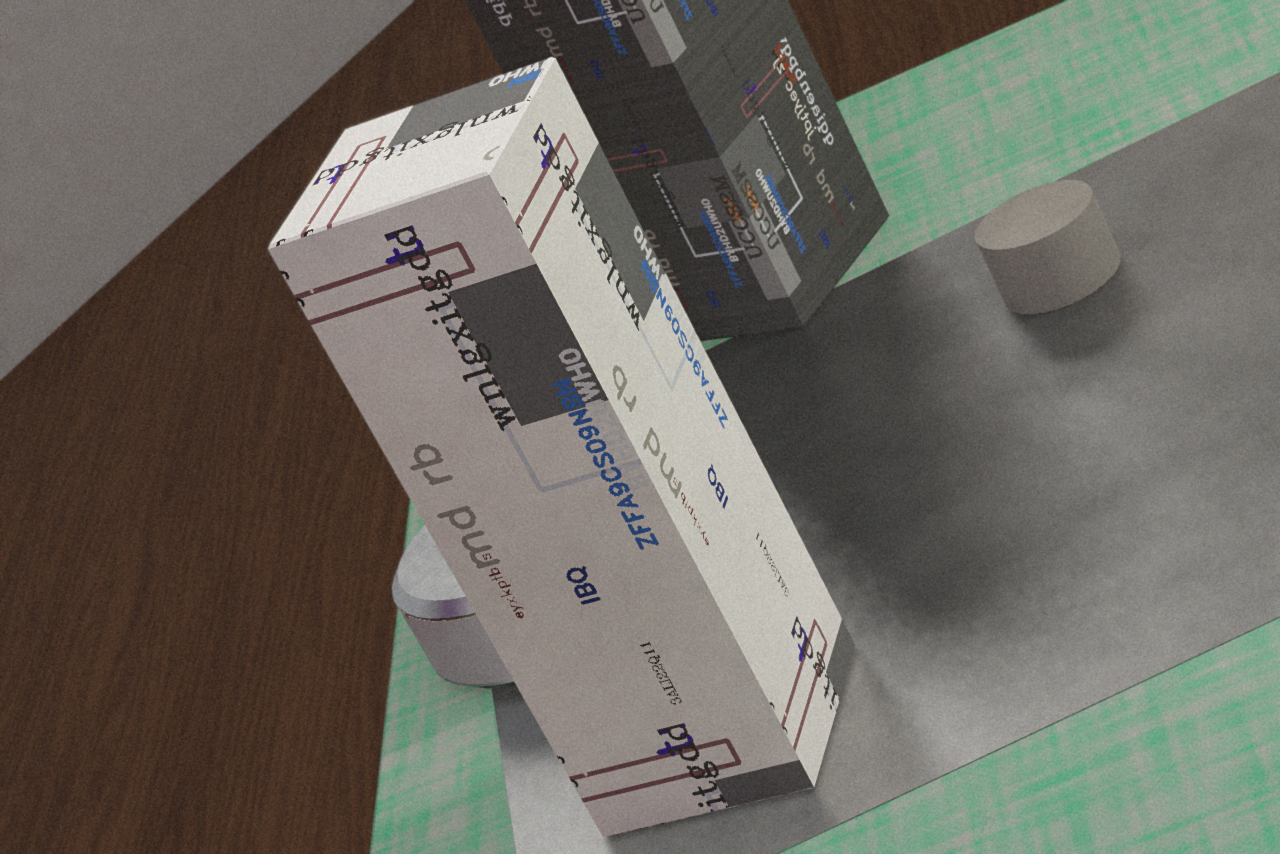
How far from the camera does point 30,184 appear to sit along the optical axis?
3.948 m

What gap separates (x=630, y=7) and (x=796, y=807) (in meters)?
0.322

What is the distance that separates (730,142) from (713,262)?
0.048 meters

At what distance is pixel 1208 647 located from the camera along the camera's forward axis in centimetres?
84.7

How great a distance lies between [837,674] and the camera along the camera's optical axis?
0.909 m

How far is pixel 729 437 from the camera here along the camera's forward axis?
885 millimetres

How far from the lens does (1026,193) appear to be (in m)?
1.075

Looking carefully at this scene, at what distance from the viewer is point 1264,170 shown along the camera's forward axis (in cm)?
107.1

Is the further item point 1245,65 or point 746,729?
point 1245,65

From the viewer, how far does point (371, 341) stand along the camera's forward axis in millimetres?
828

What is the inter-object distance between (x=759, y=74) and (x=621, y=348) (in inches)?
12.04

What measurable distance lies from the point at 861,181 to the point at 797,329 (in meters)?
0.069

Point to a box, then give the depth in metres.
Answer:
(570,449), 0.832 metres

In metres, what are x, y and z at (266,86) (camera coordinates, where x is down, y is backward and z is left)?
(-0.449, -4.255, 0.493)

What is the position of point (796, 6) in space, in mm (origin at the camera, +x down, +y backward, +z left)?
(-490, -3753, -182)

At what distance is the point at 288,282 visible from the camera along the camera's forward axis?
824mm

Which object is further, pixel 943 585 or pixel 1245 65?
pixel 1245 65

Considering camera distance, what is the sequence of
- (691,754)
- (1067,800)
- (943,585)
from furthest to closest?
(943,585), (691,754), (1067,800)
